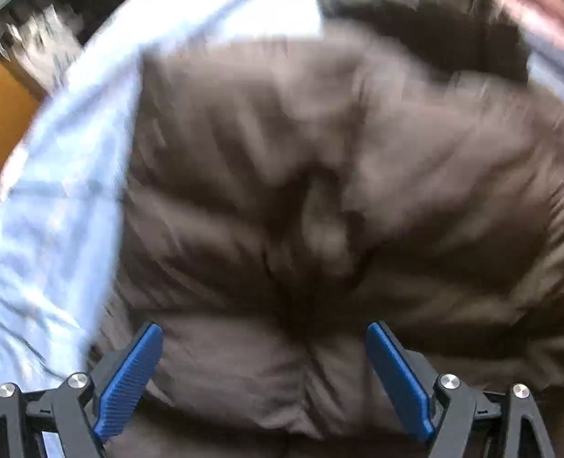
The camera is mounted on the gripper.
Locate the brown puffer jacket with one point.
(309, 211)
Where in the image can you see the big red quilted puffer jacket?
No big red quilted puffer jacket in view, so I can't say.
